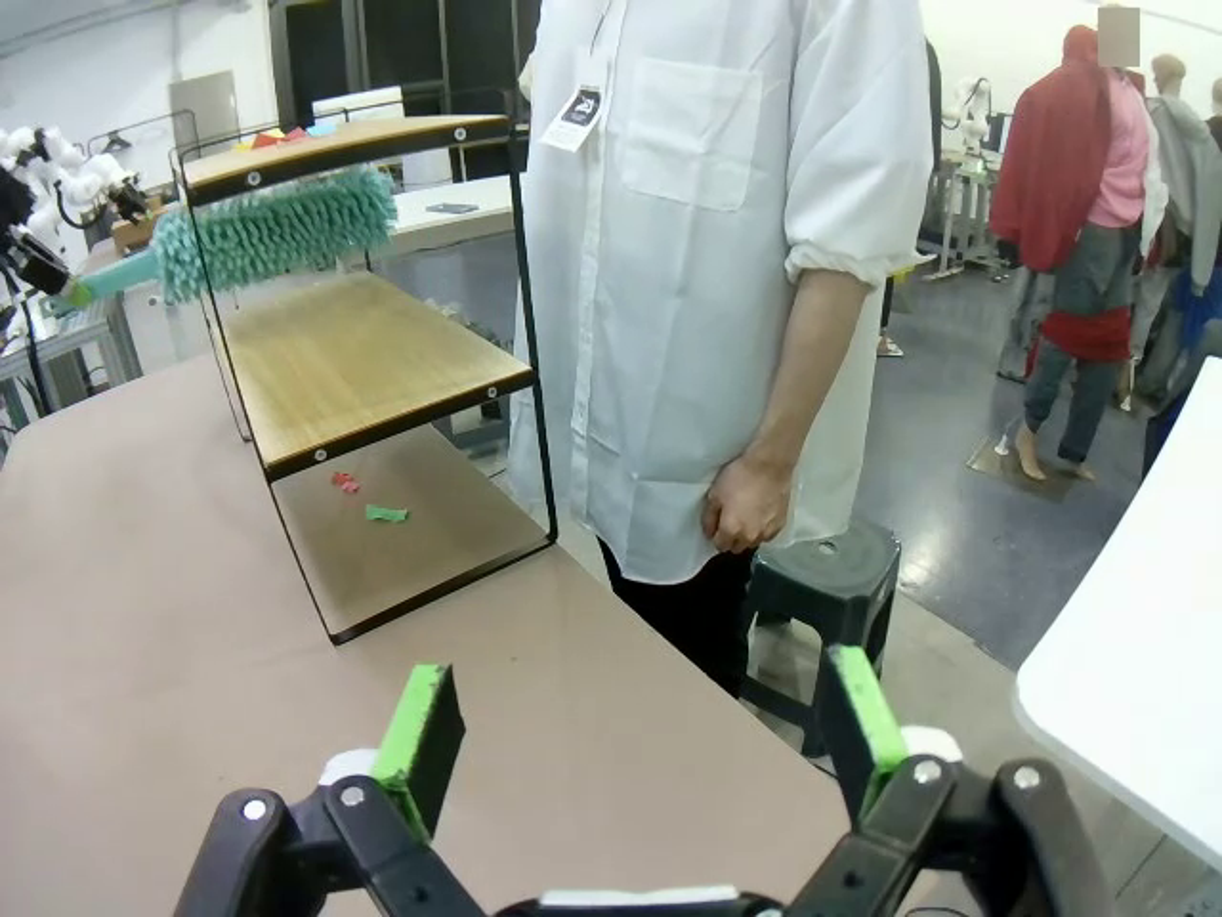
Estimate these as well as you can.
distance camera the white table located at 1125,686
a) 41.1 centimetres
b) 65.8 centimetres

a

